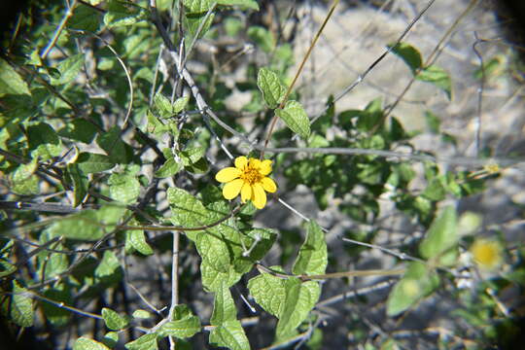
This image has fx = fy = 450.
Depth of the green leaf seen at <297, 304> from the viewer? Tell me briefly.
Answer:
0.199 m.
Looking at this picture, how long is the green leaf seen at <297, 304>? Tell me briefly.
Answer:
Around 0.028 m long.
